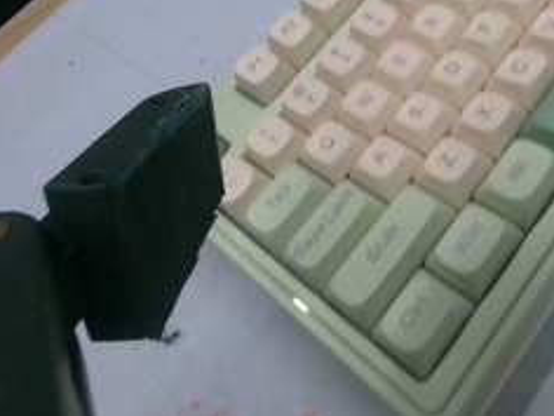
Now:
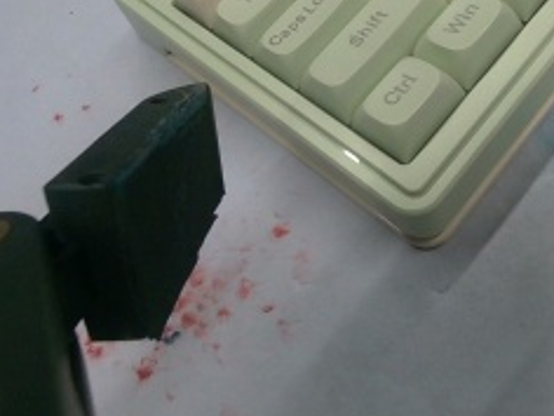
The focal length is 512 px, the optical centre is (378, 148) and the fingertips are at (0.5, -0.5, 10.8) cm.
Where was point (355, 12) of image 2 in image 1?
[372, 223]
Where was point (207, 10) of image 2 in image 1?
[239, 214]
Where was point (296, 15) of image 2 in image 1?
[318, 223]
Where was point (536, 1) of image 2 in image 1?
[535, 213]
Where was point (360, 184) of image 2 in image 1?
[381, 398]
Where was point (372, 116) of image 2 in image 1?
[390, 339]
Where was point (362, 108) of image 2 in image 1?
[381, 328]
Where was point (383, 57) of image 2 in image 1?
[399, 272]
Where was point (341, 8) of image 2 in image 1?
[359, 217]
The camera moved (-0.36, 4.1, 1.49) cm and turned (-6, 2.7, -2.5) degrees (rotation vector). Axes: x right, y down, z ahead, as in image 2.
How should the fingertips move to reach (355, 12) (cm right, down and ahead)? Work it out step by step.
Same point in image 1: (372, 223)
Lens distortion: small
Corrected for the turn = (372, 223) rotated by (6, -2.7, 2.5) degrees = (346, 168)
Parallax in y = 168 - 12 = 156 px
Pixels from centre = 168 - 148 = 20 px
Depth = (focal length * move down - pixels from centre * move ahead) / parallax = (512 * 4.1 - 20 * 1.49) / 156 = (2099.2 - 29.8) / 156 = 2069.4 / 156 = 13.3 cm
Right of the camera = (x - centre x) * depth / focal length = (355 - 378) * 13.3 / 512 = -0.6 cm
Down from the camera = (y - centre y) * depth / focal length = (12 - 148) * 13.3 / 512 = -3.5 cm
From the fingertips = (right, down, depth) - fingertips = (-0.6, -3.5, 13.3) - (0.5, -0.5, 10.8) = (-1.1, -3.0, 2.5) cm
Would the fingertips close on that exact spot? no
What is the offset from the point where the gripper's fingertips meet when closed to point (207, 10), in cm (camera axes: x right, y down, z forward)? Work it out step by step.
Same point in image 1: (239, 214)
Lens distortion: small
Corrected for the turn = (239, 214) rotated by (6, -2.7, 2.5) degrees = (212, 154)
Parallax in y = 154 - 10 = 144 px
Pixels from centre = 154 - 148 = 6 px
Depth = (focal length * move down - pixels from centre * move ahead) / parallax = (512 * 4.1 - 6 * 1.49) / 144 = (2099.2 - 8.94) / 144 = 2090.26 / 144 = 14.5 cm
Right of the camera = (x - centre x) * depth / focal length = (207 - 378) * 14.5 / 512 = -4.8 cm
Down from the camera = (y - centre y) * depth / focal length = (10 - 148) * 14.5 / 512 = -3.9 cm
From the fingertips = (right, down, depth) - fingertips = (-4.8, -3.9, 14.5) - (0.5, -0.5, 10.8) = (-5.3, -3.4, 3.7) cm
Would the fingertips close on that exact spot? no
